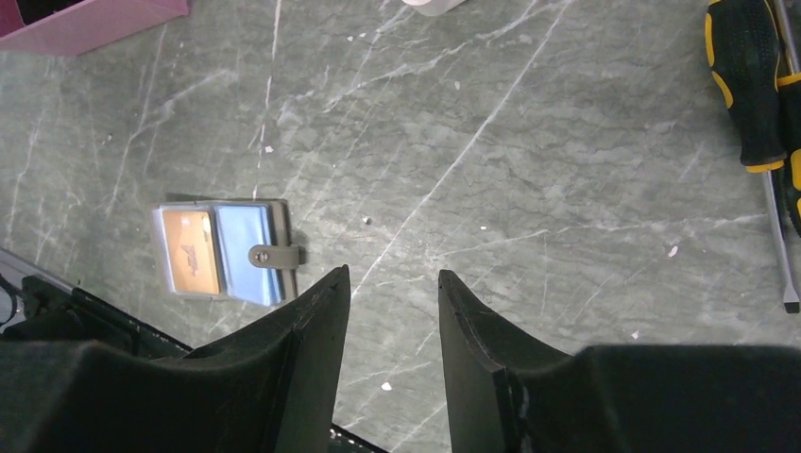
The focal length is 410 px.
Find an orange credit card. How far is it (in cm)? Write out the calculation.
Pixel: (187, 224)
Edges: (185, 210), (197, 292)
Apparent size = sqrt((197 - 185)^2 + (292 - 210)^2) = 83 px
Actual size: about 8.4 cm
Depth = focal length * actual size / apparent size = 410 * 8.4 / 83 = 41.5 cm
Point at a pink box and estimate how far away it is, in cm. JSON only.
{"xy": [87, 25], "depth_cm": 36.1}
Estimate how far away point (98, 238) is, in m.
0.481
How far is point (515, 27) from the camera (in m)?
0.276
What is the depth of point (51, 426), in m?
0.030
